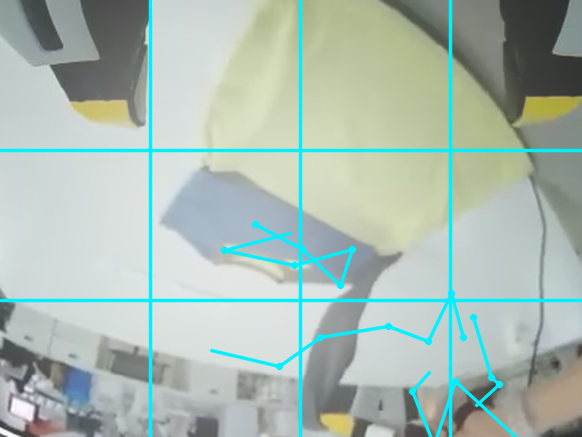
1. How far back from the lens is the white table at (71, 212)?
~427 millimeters.
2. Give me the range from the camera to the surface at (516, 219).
~399 millimeters.
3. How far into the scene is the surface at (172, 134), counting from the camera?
~324 millimeters.
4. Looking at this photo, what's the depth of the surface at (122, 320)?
~794 millimeters.
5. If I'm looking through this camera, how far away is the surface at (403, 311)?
~667 millimeters.
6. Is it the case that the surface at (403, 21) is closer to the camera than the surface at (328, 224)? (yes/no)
Yes.
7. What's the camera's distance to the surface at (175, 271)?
~556 millimeters.
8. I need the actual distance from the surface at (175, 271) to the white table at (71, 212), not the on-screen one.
~228 millimeters.
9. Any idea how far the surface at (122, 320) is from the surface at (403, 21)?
~946 millimeters.
